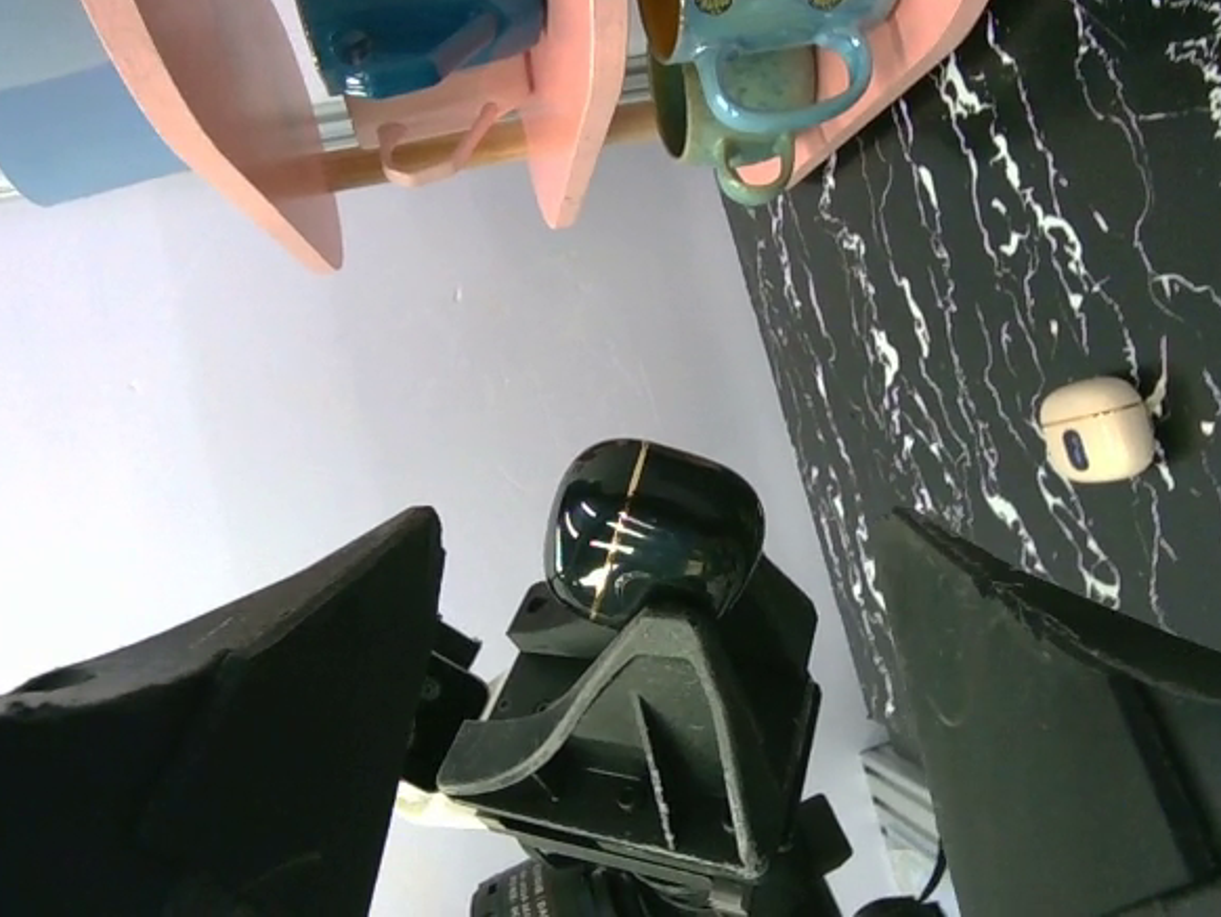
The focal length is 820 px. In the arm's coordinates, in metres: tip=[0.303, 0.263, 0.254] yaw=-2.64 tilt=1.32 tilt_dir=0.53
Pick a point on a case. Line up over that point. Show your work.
Case: at (653, 523)
Going straight down, the gripper lands: right of the image
Error right in the image ≈ -0.008 m
Error up in the image ≈ -0.010 m
Image right, in the arm's axes = (cos(yaw), sin(yaw)) = (cos(-2.64), sin(-2.64)) = (-0.877, -0.481)
Image up, in the arm's axes = (-sin(yaw), cos(yaw)) = (0.481, -0.877)
Move = error right × image right + error up × image up = -0.008 × (-0.877, -0.481) + (-0.010) × (0.481, -0.877) = (0.002, 0.013) m
Goal = tip + move = (0.303, 0.263) + (0.002, 0.013) = (0.305, 0.276) m
Distance to move = √(0.002² + 0.013²) = 0.013 m
Lined up to begin with (within 0.02 m)? 0.013 < 0.02, so yes
